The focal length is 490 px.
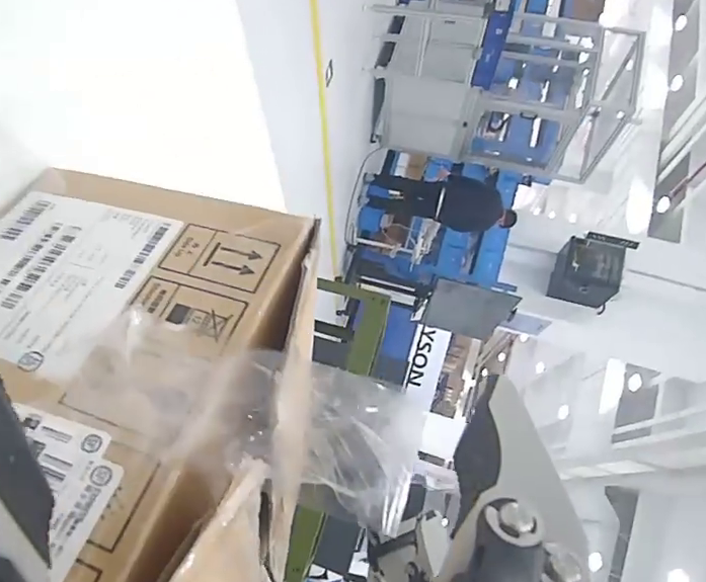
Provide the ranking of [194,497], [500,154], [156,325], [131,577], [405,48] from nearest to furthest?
[131,577], [194,497], [156,325], [405,48], [500,154]

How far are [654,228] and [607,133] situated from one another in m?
2.94

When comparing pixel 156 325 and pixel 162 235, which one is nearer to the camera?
pixel 156 325

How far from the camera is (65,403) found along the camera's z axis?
0.517 feet

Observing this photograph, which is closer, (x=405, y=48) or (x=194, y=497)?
(x=194, y=497)

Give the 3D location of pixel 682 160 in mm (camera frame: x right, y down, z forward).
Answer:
(4188, -1653, 7266)

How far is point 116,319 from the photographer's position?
187mm

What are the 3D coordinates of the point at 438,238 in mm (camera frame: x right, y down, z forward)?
(963, -596, 6119)

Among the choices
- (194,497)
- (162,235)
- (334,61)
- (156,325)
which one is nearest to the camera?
(194,497)

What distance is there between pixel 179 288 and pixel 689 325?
6.93 metres

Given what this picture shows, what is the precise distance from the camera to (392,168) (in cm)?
649.9

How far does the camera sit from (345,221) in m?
5.07

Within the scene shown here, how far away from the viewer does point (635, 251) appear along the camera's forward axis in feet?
20.27

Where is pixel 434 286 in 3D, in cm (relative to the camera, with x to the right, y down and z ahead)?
(89.5, -3.1, 586.1)

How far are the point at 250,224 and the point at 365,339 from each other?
931 mm

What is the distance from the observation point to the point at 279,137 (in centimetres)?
261.1

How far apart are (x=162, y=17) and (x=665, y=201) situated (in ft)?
26.63

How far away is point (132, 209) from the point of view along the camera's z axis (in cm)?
23.7

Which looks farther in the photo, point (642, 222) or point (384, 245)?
point (642, 222)

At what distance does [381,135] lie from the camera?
5.29m

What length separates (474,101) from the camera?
4.66 m

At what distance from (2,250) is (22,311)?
0.05 m

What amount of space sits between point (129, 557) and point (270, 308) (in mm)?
113
